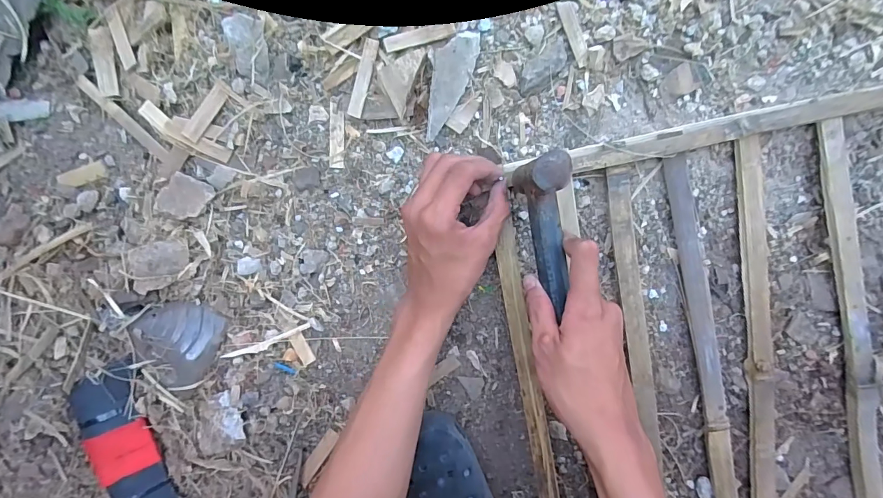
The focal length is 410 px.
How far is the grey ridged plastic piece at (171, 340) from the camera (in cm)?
42.9
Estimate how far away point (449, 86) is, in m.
0.40
